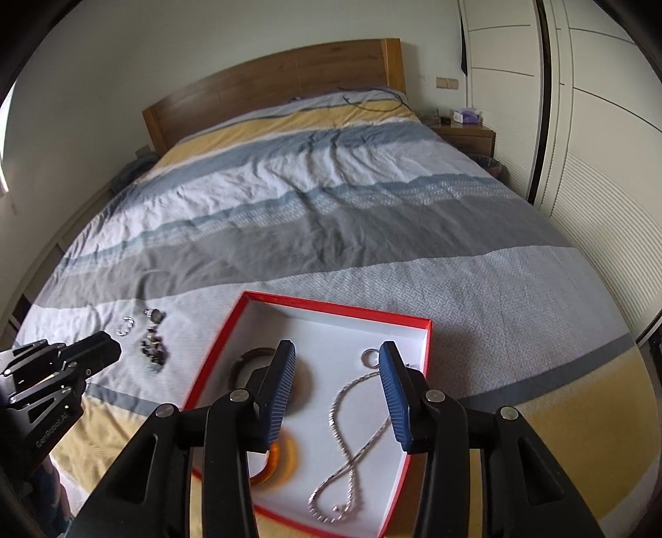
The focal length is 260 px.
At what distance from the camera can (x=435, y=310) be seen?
26.5cm

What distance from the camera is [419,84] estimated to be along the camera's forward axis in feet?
4.190

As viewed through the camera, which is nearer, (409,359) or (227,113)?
(409,359)

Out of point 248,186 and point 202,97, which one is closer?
point 248,186

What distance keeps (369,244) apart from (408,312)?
0.125m

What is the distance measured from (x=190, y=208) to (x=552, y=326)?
79.2 centimetres

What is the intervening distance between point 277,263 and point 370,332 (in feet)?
0.574

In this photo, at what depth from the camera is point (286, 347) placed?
0.363 feet

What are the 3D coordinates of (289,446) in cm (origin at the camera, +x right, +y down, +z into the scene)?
(-4.4, 15.1, 19.6)

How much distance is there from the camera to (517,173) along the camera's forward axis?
42.16 inches

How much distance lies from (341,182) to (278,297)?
13.89 inches

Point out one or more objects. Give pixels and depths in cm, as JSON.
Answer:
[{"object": "wooden headboard", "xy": [273, 91], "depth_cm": 126.0}]

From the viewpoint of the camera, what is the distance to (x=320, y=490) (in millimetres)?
165

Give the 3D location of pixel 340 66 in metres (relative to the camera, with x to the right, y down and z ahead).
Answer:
(0.020, -1.343, 1.161)

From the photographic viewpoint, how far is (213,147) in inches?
42.78

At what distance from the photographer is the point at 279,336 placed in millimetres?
274

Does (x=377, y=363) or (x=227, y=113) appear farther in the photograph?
(x=227, y=113)

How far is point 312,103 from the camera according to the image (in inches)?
44.70
